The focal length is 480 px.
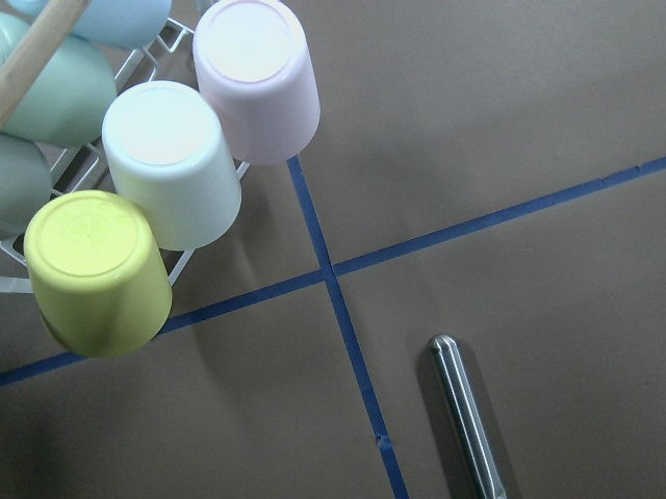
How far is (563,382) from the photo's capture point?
36.9cm

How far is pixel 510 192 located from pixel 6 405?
427 mm

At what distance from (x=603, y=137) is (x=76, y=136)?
0.392 meters

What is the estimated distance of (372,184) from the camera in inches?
15.35

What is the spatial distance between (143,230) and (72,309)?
5.1cm

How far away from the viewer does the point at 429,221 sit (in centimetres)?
38.6

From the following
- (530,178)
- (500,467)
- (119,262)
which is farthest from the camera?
(530,178)

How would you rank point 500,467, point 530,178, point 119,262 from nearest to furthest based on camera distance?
1. point 119,262
2. point 500,467
3. point 530,178

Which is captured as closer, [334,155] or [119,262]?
[119,262]

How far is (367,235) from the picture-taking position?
1.262 feet

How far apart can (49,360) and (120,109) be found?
0.777 ft

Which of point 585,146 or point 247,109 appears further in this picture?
point 585,146

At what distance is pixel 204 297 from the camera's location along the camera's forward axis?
0.379 meters

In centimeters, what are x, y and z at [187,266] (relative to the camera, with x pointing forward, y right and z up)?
(38.3, -11.5, -1.1)

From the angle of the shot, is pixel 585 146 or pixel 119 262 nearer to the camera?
pixel 119 262

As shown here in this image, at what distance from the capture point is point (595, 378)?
0.369 meters

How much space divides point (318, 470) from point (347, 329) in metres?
0.107

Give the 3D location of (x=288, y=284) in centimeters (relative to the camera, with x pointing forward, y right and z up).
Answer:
(38.0, -3.5, -2.5)

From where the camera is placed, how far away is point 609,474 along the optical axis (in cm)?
36.0

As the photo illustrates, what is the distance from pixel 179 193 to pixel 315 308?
0.163m

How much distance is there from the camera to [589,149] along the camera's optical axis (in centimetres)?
39.2

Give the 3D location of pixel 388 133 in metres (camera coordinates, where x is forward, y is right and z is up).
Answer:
(0.395, 0.045, 0.097)

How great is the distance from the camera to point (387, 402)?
0.368 meters
